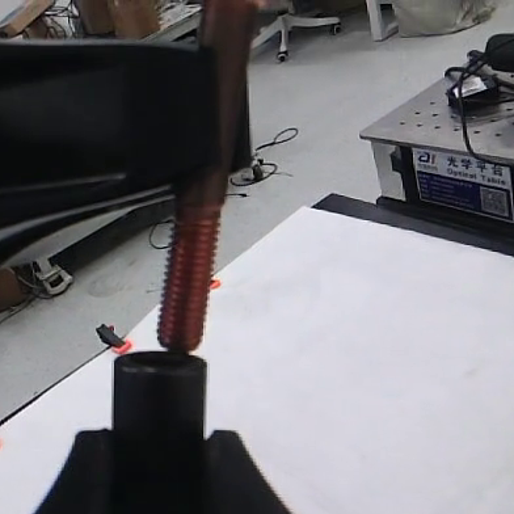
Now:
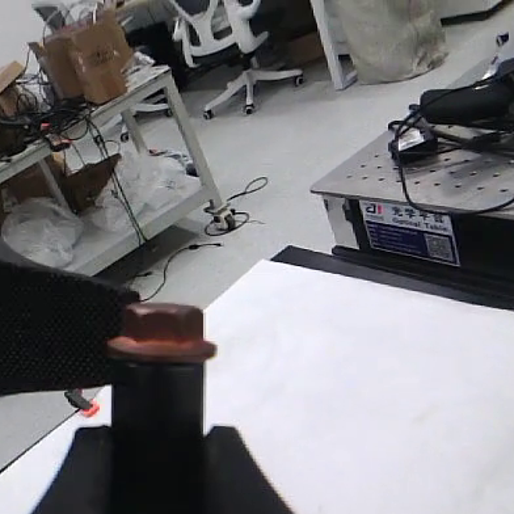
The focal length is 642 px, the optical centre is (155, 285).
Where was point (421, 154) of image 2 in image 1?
[482, 102]
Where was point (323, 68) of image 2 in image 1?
[361, 17]
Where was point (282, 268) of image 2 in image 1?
[324, 215]
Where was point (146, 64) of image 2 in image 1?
[180, 2]
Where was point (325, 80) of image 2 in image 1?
[364, 30]
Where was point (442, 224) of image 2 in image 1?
[501, 177]
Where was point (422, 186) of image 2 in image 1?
[482, 136]
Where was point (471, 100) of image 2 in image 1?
out of view
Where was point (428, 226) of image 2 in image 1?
[484, 178]
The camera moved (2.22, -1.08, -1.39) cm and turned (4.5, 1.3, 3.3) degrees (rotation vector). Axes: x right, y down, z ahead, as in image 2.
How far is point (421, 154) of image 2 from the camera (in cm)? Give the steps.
Match in image 1: (482, 102)
Lens distortion: small
With the camera's turn undone = (482, 102) rotated by (-4.5, -1.3, -3.3) degrees = (448, 140)
Shift in x = 448 - 421 = 27 px
Pixels from centre = 448 - 155 = 293 px
Depth = (focal length * move right - pixels from centre * move ahead) / shift = (642 * 2.22 - 293 * (-1.39)) / 27 = (1425.24 - (-407.27)) / 27 = 1832.51 / 27 = 67.9 cm
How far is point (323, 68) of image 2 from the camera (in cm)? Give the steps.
Match in image 1: (361, 17)
Lens distortion: small
With the camera's turn undone = (361, 17) rotated by (-4.5, -1.3, -3.3) degrees = (326, 66)
Shift in x = 326 - 323 = 3 px, too small to triangulate
Depth by eye: about 298.3 cm
